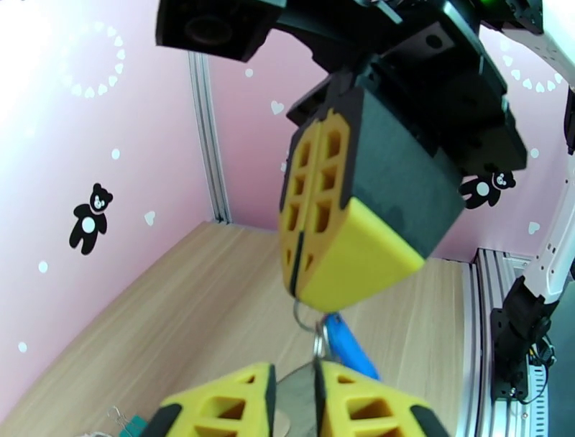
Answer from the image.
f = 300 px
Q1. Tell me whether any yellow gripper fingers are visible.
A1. Yes, there are.

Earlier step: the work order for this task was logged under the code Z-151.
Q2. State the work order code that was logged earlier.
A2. Z-151

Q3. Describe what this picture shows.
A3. A robot gripper with yellow fingers holds a metal ring with a blue item hanging near it, above a light wood-grain surface, with another pair of yellow fingers at the bottom edge.

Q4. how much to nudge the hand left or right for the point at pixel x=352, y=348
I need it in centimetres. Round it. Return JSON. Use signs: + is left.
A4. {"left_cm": -2}

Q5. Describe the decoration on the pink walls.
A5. The pink walls have black teddy bears along with small white hearts and dots.

